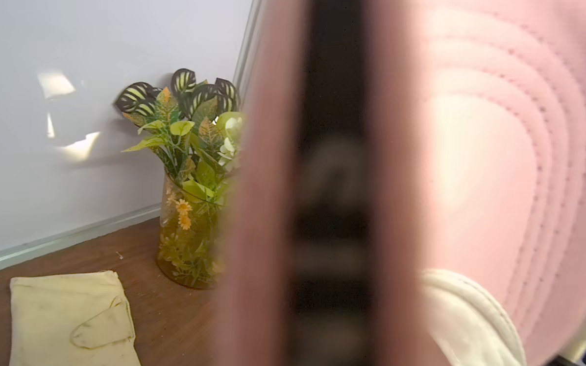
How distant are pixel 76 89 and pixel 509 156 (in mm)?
524

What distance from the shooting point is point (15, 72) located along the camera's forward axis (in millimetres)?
399

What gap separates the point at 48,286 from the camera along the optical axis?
16.57 inches

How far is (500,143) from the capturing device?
0.276ft

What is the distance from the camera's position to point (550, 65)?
0.273ft

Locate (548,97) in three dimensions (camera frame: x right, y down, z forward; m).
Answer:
(0.060, -0.018, 0.085)

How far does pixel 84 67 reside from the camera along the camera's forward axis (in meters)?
0.46

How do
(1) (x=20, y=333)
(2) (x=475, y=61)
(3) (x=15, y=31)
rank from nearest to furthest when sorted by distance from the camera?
(2) (x=475, y=61) → (1) (x=20, y=333) → (3) (x=15, y=31)

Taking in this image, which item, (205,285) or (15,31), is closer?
(15,31)

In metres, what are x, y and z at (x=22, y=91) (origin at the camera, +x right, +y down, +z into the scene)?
(-0.325, -0.100, 0.410)

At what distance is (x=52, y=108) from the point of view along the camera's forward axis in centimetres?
44.7

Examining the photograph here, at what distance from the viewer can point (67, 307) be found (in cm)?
40.6

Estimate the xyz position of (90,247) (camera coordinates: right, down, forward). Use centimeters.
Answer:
(-33.6, 10.1, 52.5)

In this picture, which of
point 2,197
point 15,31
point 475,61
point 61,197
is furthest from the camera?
point 61,197

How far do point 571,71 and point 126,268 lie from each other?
0.57 metres

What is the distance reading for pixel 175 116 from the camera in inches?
18.82

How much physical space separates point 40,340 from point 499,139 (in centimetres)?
47.9

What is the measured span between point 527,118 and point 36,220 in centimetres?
59.4

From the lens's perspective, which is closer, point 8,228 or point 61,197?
point 8,228

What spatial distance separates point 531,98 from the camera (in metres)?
0.09

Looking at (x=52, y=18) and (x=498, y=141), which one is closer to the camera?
(x=498, y=141)

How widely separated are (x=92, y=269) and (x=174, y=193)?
17.0 centimetres
